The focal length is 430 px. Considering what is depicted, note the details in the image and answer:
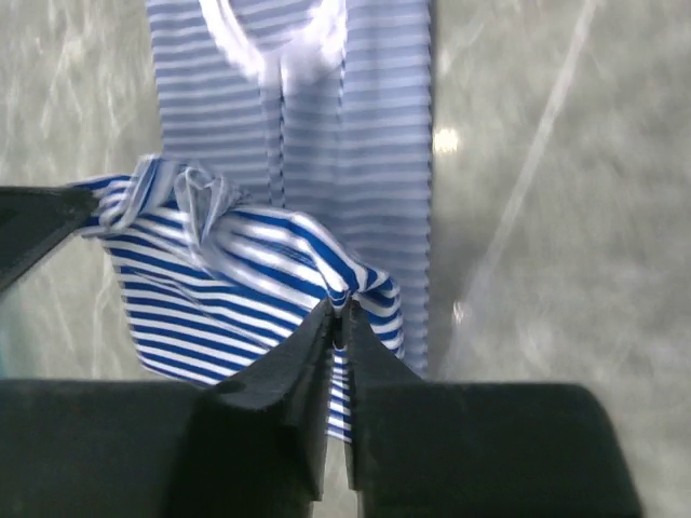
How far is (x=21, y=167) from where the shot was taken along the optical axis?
36.8cm

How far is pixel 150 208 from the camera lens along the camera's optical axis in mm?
209

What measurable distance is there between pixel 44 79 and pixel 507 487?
43.1cm

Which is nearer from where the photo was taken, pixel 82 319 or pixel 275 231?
pixel 275 231

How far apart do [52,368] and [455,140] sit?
16.68 inches

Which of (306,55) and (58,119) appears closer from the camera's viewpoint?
(306,55)

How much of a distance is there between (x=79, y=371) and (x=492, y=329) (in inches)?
14.60

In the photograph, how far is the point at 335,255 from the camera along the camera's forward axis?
177mm

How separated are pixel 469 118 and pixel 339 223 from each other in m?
0.092

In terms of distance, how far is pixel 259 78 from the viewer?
259 mm

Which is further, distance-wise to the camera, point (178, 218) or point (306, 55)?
point (306, 55)

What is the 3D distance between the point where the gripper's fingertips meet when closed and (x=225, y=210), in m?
0.096

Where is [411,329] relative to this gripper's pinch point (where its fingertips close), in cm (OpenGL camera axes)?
(3.8, -2.3, -9.4)

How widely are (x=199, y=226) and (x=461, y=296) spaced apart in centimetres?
14.3

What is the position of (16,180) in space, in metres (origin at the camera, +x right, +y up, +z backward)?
(-0.301, 0.068, -0.374)

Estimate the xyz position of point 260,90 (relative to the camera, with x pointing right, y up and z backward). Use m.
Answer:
(-0.058, 0.103, -0.260)

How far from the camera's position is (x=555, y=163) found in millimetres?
205

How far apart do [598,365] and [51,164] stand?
423mm

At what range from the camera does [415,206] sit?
0.236 meters

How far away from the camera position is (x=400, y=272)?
0.241 metres

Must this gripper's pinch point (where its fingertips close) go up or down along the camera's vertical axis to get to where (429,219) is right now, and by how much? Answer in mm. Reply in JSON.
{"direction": "up", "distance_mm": 39}

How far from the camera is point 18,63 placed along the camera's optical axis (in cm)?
34.4

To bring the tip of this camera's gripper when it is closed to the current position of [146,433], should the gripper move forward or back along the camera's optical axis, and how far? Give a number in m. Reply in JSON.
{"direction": "back", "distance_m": 0.111}

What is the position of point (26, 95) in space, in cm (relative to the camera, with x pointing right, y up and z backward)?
(-27.2, 13.4, -34.8)

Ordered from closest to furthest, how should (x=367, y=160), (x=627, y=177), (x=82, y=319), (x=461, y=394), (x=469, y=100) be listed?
(x=461, y=394) < (x=627, y=177) < (x=469, y=100) < (x=367, y=160) < (x=82, y=319)

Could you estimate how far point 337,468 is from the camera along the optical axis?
0.954 ft

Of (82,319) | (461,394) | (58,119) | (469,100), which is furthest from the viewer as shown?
(82,319)
